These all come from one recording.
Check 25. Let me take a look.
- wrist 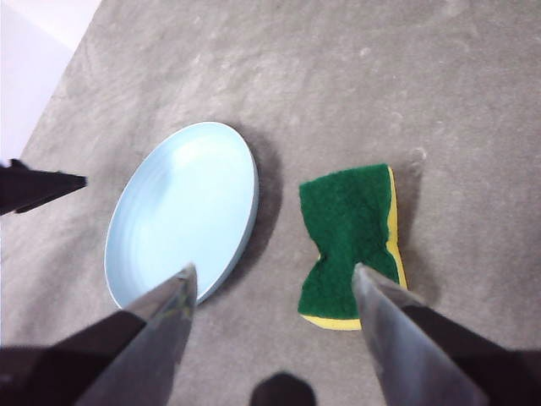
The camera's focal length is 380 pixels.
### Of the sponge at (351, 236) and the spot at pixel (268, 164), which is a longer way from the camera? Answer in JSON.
{"result": "spot at pixel (268, 164)"}

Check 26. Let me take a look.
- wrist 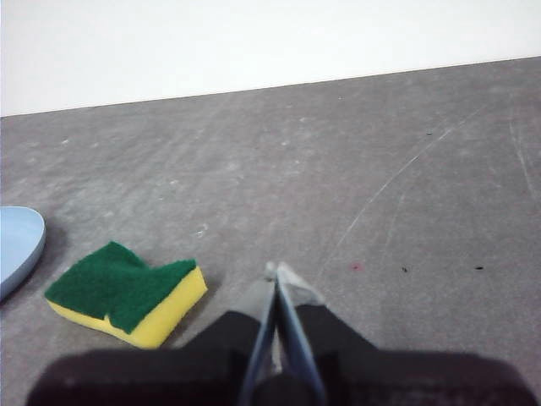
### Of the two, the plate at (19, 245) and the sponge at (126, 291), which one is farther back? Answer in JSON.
{"result": "plate"}

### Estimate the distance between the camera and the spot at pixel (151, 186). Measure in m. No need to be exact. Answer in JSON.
{"result_m": 0.49}

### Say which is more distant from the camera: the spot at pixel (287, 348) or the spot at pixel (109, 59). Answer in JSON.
{"result": "spot at pixel (109, 59)"}

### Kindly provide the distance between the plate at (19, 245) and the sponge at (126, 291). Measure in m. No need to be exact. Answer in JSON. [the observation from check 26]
{"result_m": 0.21}

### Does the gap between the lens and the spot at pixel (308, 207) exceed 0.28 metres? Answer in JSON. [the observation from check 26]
{"result": true}

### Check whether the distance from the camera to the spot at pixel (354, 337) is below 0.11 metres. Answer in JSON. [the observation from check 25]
{"result": false}

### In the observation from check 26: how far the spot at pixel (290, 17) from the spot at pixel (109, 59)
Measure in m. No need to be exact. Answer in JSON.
{"result_m": 0.39}

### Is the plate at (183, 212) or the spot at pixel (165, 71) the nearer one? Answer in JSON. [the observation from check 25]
{"result": "plate at (183, 212)"}

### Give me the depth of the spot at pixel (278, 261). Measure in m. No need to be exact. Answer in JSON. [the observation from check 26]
{"result_m": 0.33}

